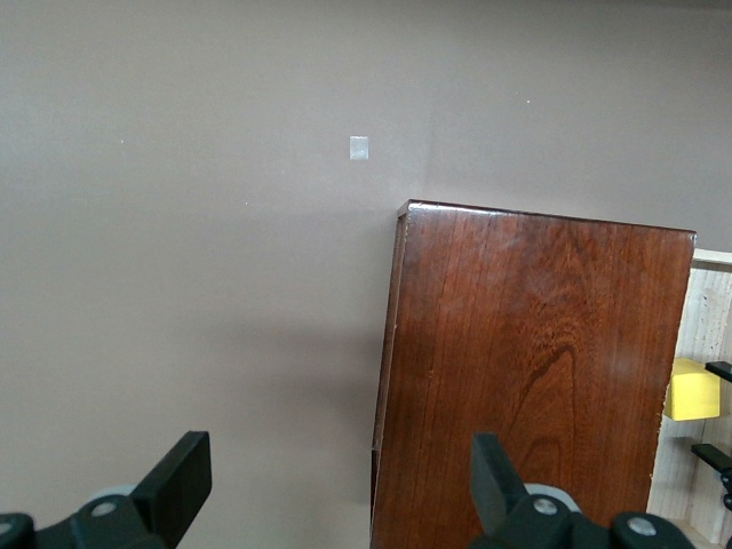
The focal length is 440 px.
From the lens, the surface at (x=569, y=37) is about 56.8 cm away.
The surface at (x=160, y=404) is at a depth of 62.0 cm.
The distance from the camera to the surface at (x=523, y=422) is 40.6 cm.
